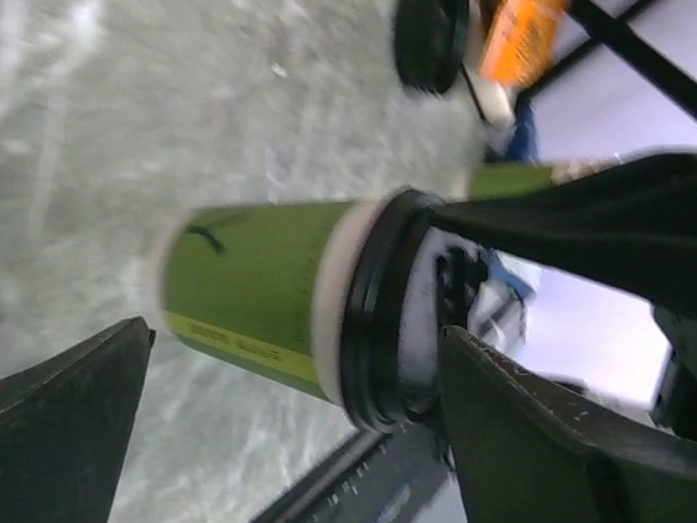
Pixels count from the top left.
<question>Distance of the spot at pixel 120,284 from camera < 9.5 cm?</question>
<answer>nope</answer>
<question>which one closer to camera, the spot at pixel 614,504 or the spot at pixel 501,302?</question>
<answer>spot at pixel 614,504</answer>
<question>Let me check the distance from the spot at pixel 126,255 to the spot at pixel 230,166. Answer in centimeters. Just the number.</question>
<answer>7.6</answer>
<question>Guess how far the spot at pixel 126,255 is from the lens. Answer in centimeters. Just the number.</question>
<answer>23.3</answer>
<question>Which one is deeper in the image, the spot at pixel 230,166 or the spot at pixel 306,290?</question>
<answer>spot at pixel 230,166</answer>
<question>The spot at pixel 385,284 — depth, in centimeters? Just the number.</question>
<answer>18.4</answer>
